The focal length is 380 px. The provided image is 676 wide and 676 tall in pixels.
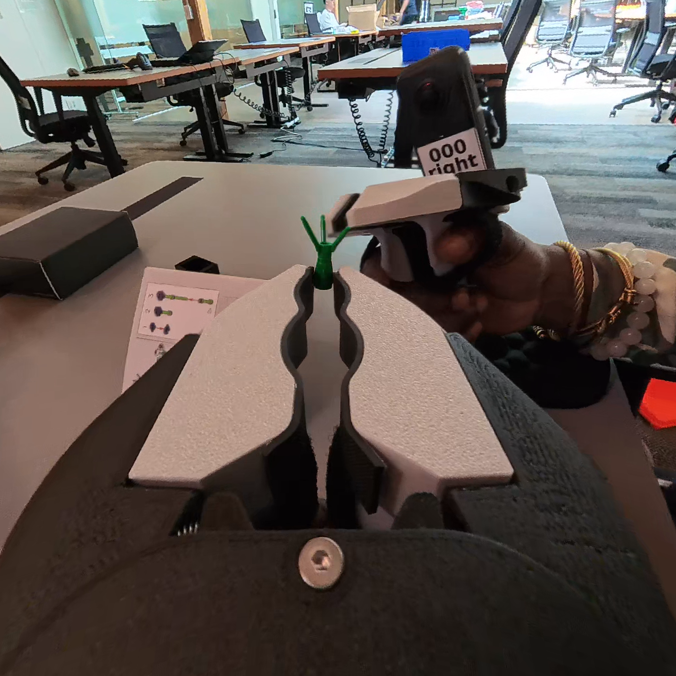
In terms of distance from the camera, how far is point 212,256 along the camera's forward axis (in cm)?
43.6

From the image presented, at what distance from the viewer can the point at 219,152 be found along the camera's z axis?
3.187 meters

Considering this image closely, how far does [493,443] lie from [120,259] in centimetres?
47.8

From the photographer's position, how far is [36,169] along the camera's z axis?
3210mm

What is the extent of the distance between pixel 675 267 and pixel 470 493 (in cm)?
26.4

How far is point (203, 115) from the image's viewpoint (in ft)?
9.362

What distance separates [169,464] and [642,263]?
0.284 m

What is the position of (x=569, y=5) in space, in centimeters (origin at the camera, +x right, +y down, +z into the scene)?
(292.4, -426.5, 454.7)

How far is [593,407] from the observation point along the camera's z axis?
0.260m

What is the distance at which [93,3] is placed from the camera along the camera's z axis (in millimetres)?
3900

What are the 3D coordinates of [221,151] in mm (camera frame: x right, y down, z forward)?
(-1050, -1682, 3191)

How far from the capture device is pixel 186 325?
0.835 ft

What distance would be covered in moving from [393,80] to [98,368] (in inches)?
67.15

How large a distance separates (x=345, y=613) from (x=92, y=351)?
0.341 m

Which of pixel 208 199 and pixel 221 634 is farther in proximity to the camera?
pixel 208 199

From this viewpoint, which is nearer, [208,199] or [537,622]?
[537,622]

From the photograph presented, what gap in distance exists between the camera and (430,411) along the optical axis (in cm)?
7.7

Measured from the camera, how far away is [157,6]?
434.8 centimetres

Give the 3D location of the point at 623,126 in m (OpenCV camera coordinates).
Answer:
(2.525, -1.919, 3.317)
